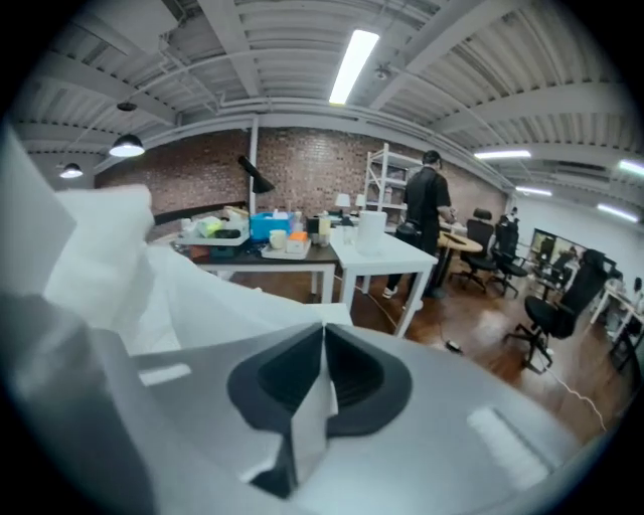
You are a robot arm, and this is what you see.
1. Find which of the point at (329, 220) and the point at (353, 272) lies farther from the camera.
the point at (329, 220)
2. Which has the larger depth value, the point at (427, 314) or the point at (362, 177)?
the point at (362, 177)
3. The point at (427, 314) to the point at (362, 177), how far? In cm, please.
approx. 254 cm
4. What's the difference between how far the point at (190, 196) is and how far the point at (336, 261) is from the camera? In cm, please.
approx. 159 cm
